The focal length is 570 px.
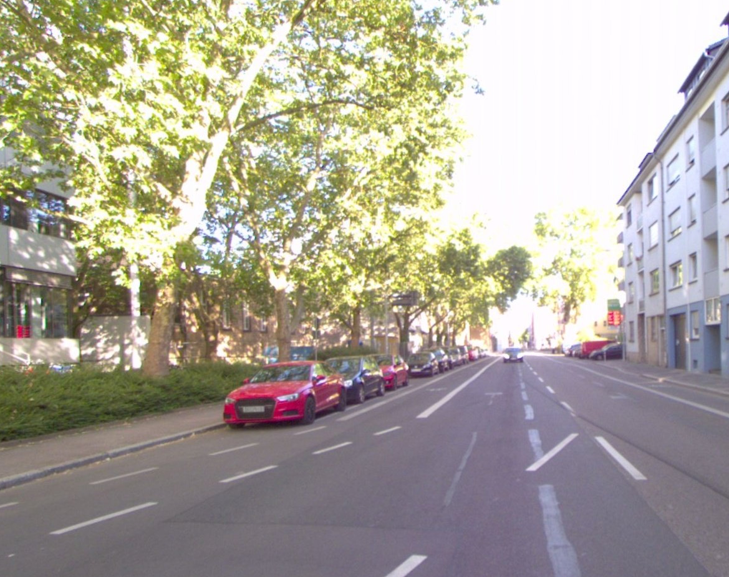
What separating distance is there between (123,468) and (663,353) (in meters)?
30.0

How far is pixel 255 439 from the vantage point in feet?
40.2

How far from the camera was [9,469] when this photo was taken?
999 cm

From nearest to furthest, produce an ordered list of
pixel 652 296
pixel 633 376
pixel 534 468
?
pixel 534 468, pixel 633 376, pixel 652 296

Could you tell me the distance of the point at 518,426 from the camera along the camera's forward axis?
36.3 ft

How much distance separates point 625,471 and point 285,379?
978 centimetres

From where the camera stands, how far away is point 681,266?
27.4m

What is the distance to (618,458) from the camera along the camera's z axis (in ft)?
24.3

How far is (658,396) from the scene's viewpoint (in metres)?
15.8

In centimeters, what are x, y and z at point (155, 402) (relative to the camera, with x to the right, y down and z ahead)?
(-468, 281, 1503)

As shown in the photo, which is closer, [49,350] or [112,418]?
[112,418]

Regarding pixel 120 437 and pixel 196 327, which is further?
pixel 196 327

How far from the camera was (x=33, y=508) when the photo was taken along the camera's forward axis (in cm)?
773

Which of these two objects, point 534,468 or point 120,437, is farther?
point 120,437

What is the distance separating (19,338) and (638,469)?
96.3 ft

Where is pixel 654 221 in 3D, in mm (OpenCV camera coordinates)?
(17780, -4255, 32126)

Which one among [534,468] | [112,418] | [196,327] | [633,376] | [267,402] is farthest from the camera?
[196,327]

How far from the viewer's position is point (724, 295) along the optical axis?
2043 centimetres

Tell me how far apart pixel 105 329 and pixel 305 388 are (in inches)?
1273

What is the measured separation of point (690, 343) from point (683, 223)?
6115 mm

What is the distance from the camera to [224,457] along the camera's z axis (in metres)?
10.3

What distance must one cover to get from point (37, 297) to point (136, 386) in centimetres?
1862

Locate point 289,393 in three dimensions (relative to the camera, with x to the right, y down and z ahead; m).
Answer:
(-1.44, 2.30, 12.81)
